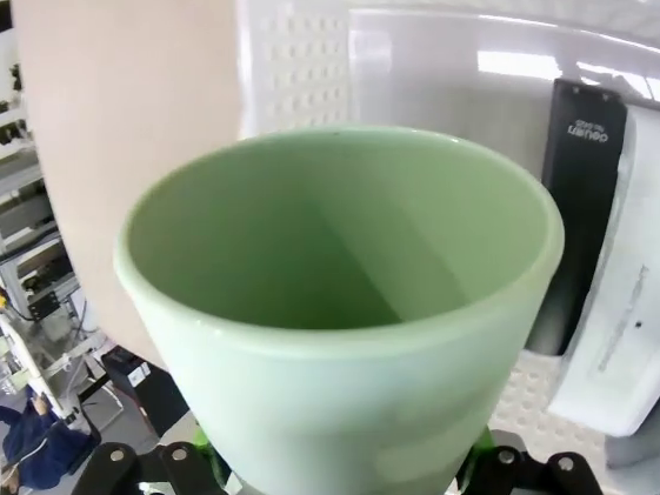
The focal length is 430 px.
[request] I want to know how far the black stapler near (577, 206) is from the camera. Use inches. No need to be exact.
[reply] 6 in
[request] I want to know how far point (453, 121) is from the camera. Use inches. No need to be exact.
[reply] 8 in
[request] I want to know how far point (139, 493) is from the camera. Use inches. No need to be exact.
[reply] 3 in
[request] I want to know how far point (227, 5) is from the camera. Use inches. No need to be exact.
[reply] 9 in
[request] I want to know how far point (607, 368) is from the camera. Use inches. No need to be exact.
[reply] 5 in
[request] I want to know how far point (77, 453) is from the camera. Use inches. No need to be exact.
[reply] 78 in
